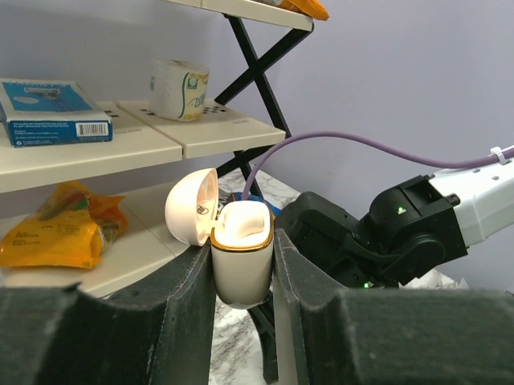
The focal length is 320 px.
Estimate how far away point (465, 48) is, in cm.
62.2
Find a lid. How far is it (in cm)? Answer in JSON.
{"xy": [191, 202], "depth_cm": 10.3}
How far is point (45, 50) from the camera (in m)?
0.519
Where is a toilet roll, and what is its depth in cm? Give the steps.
Pixel: (179, 80)
Edge pixels: (173, 120), (182, 60)
Apparent span = sqrt((182 - 173)^2 + (120 - 60)^2) = 61 px
Physical span ≈ 10.6 cm
Distance = focal length * physical span / apparent span = 320 * 10.6 / 61 = 55.6 cm
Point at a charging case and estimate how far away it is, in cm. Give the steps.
Pixel: (239, 234)
Edge pixels: (186, 175), (269, 286)
Apparent span = sqrt((269 - 186)^2 + (286 - 175)^2) = 139 px
Physical span ≈ 5.0 cm
Distance = focal length * physical span / apparent span = 320 * 5.0 / 139 = 11.5 cm
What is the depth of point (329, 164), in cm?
89.1
